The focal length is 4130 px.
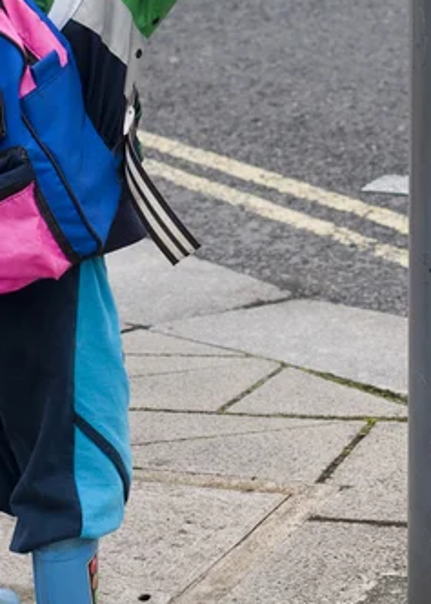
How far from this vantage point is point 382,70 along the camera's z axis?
569 inches

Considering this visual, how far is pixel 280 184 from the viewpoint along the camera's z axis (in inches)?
498

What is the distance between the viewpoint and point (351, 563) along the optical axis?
7.54 m

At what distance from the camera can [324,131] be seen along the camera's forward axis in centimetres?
1340

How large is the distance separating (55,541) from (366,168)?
20.7 feet

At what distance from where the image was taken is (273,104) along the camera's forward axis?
1396cm

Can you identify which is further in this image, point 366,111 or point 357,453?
point 366,111

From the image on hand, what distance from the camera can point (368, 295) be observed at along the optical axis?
36.2 feet

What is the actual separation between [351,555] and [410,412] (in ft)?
2.16

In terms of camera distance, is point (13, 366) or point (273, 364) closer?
point (13, 366)

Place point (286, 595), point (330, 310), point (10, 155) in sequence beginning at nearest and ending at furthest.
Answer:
point (10, 155)
point (286, 595)
point (330, 310)

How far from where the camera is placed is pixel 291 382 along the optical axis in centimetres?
954

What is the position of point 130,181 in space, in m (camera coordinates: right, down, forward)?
(-0.13, -0.19, 6.48)

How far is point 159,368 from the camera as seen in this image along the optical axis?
9.87m

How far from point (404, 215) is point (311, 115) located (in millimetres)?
1697

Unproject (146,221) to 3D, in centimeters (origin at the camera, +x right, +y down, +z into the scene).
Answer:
(-11, -13, 652)

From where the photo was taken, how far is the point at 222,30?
1556cm

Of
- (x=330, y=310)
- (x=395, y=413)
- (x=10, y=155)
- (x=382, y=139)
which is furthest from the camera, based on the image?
(x=382, y=139)

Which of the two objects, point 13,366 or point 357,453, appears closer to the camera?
point 13,366

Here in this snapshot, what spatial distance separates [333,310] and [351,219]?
4.31 feet

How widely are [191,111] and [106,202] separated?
757cm

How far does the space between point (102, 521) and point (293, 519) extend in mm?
1408

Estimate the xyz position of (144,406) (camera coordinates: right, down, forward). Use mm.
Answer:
(-160, 236, 9325)
